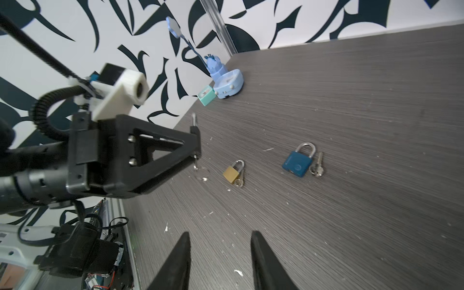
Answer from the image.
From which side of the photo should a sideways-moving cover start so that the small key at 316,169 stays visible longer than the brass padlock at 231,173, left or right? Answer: left
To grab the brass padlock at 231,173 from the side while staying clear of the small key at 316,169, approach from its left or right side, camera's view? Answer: left
